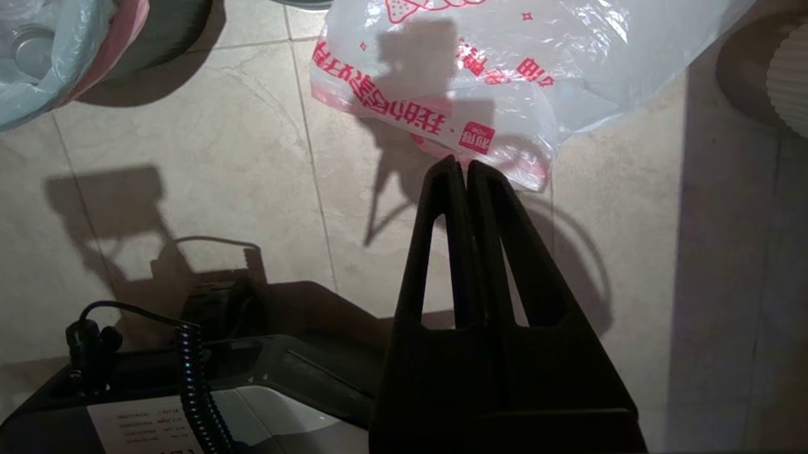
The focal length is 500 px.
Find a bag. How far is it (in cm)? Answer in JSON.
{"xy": [517, 22], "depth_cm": 48.0}
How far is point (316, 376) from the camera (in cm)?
48.6
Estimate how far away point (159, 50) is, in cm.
52.7
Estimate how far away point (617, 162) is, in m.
0.65
